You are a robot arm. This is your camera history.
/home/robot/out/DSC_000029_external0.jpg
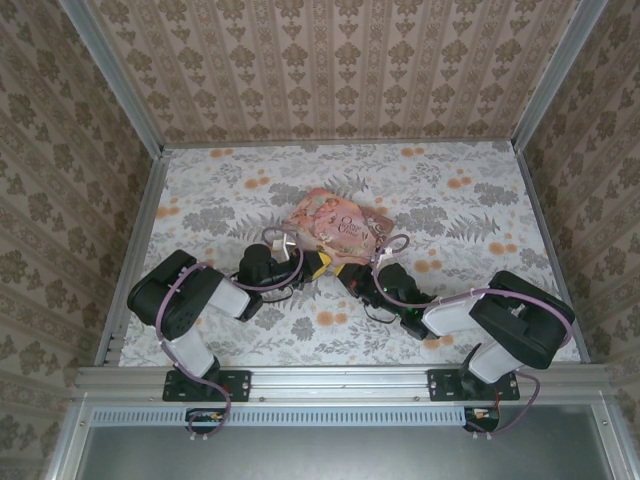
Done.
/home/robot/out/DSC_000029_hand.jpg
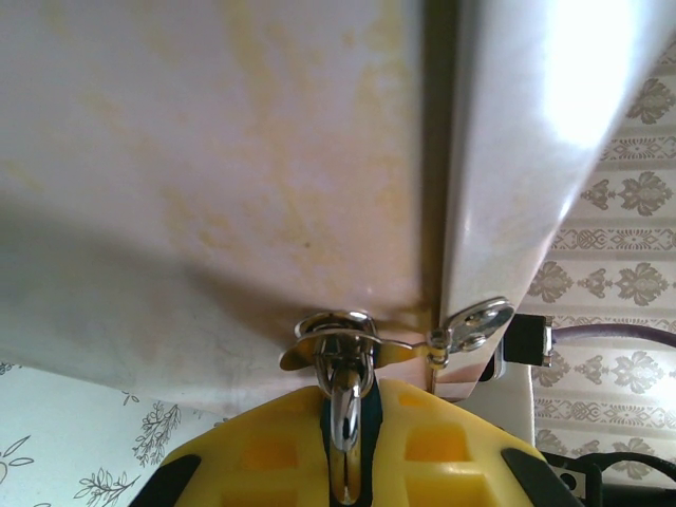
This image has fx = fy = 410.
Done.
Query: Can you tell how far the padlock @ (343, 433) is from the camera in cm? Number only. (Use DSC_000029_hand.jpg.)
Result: 6.6
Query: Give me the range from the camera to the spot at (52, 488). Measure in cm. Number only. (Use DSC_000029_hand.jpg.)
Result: 12.2
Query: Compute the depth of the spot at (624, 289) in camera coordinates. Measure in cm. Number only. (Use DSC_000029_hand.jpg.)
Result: 64.4
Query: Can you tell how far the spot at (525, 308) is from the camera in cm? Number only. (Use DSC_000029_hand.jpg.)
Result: 68.0
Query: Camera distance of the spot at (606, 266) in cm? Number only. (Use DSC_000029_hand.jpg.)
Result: 64.8
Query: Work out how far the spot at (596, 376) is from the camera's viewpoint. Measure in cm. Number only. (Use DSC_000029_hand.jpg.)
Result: 66.1
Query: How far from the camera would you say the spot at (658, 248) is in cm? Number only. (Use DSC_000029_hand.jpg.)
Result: 63.0
